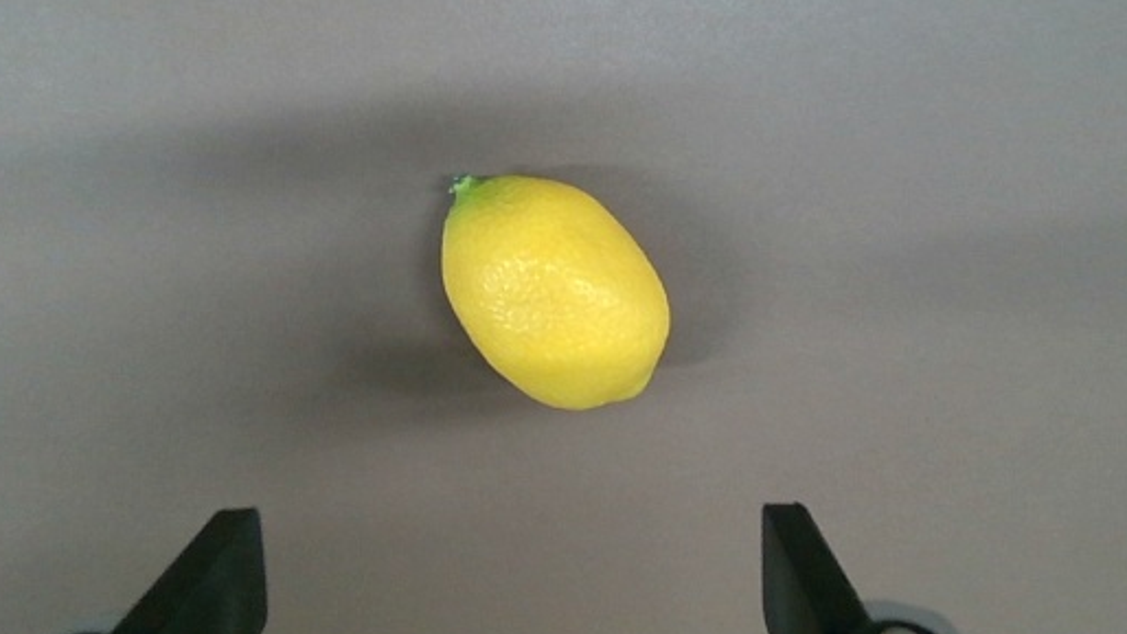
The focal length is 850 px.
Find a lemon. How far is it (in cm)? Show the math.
Position in the image: (553, 288)
Edges: (554, 180), (554, 406)
Apparent span = 406 - 180 = 226 px
Real span ~ 7.7 cm
Distance from the camera = focal length * real span / apparent span = 850 * 7.7 / 226 = 29.0 cm
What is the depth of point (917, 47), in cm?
30.7
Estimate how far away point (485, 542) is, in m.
0.35
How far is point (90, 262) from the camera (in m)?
0.33
